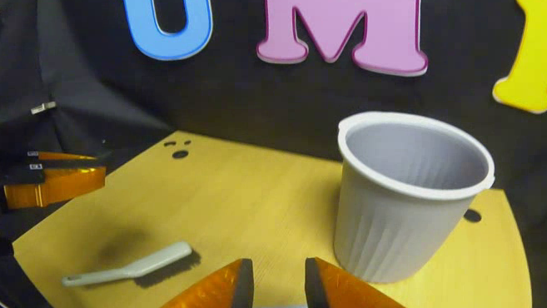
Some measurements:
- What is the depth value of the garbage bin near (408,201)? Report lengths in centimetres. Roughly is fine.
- 24 cm
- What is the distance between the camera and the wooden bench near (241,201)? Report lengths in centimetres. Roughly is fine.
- 57 cm
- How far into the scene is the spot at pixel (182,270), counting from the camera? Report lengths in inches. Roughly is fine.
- 16 in
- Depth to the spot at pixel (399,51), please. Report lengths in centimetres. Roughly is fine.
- 44 cm
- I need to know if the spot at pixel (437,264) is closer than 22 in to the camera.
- yep
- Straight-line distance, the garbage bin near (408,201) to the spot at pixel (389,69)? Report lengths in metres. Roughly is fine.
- 0.36 m
